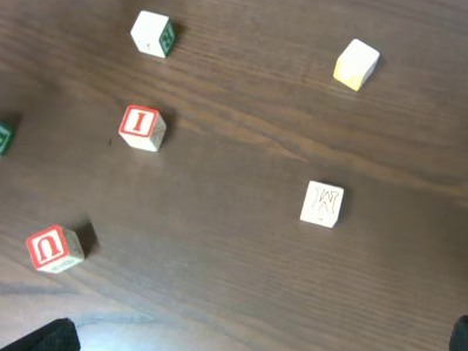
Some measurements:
Decreasing the gripper's distance from the butterfly block seen at (x=55, y=249) requires a lateral move to the left.
Centring the pale block seen at (x=324, y=197) horizontally in the photo means moving it to the left.
